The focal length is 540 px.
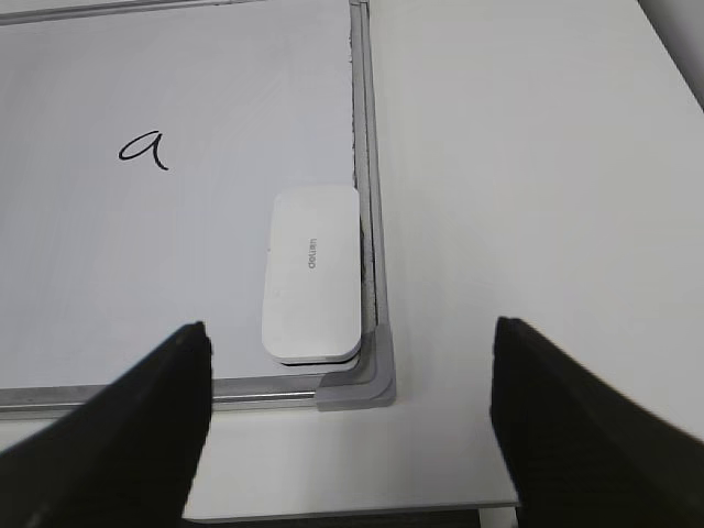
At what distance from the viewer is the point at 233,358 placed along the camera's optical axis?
34.2cm

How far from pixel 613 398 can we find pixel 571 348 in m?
0.269

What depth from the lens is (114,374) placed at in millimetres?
342

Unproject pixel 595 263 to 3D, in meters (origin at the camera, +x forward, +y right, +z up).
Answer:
(0.368, 0.164, -0.013)

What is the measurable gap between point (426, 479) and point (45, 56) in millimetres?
541

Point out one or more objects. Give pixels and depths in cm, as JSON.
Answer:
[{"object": "eraser", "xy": [314, 272], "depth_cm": 35.0}]

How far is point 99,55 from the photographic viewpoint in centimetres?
54.8

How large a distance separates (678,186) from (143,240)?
397 millimetres

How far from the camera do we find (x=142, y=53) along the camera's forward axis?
0.543 m

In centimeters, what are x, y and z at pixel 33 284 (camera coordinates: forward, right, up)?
(38.8, -22.9, -2.9)

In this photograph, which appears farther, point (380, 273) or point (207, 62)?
point (207, 62)

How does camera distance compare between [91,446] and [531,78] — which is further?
[531,78]

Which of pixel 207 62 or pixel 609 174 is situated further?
pixel 207 62

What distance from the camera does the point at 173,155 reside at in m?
0.456

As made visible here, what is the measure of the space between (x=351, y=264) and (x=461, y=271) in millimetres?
80

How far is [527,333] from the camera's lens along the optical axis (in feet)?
0.353

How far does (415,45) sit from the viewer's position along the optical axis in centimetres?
52.5

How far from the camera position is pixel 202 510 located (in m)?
0.296
